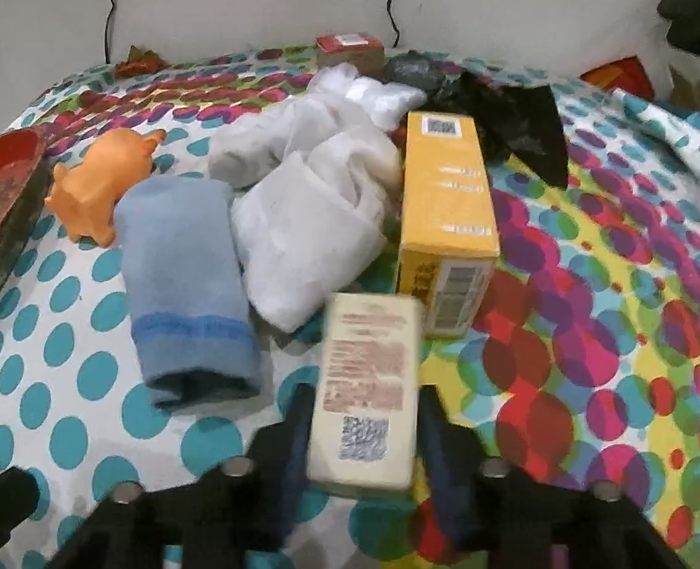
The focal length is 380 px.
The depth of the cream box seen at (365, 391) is 0.106 metres.
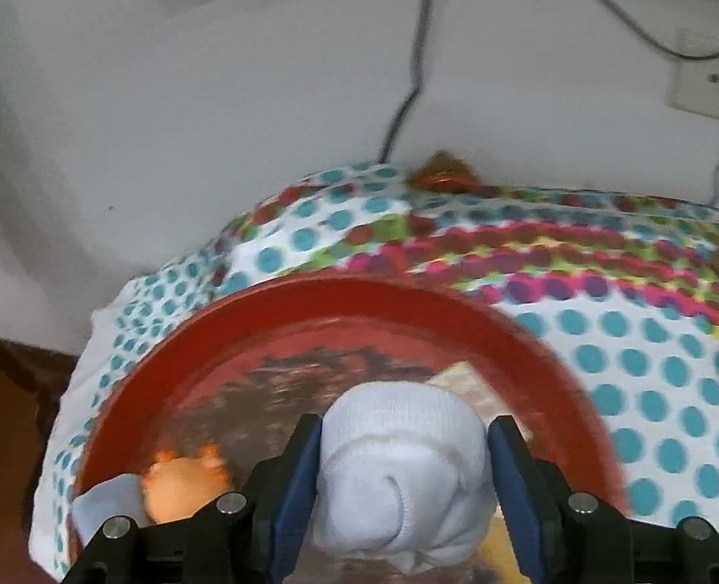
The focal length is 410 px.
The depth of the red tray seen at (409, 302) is 0.278 metres.
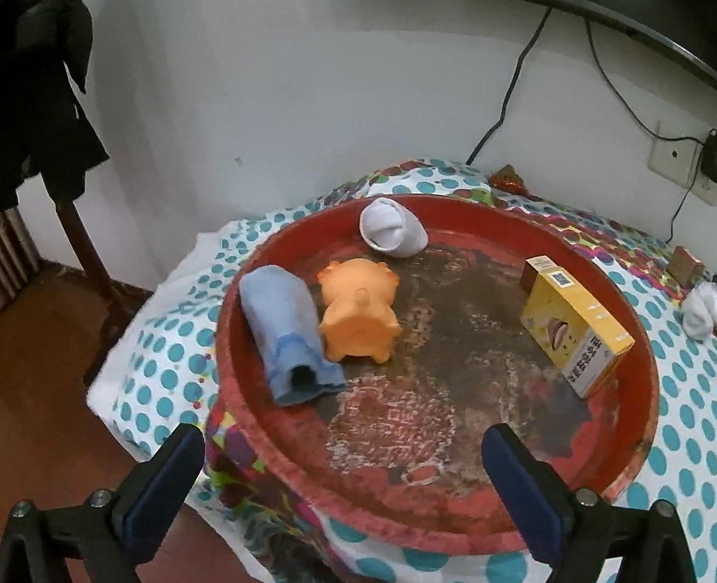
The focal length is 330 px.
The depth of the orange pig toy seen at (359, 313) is 0.195 metres.
